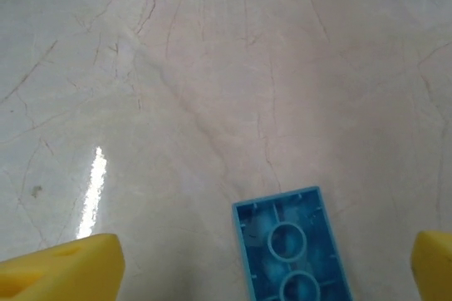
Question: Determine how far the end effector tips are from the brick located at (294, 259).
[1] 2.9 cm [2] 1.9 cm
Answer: [2] 1.9 cm

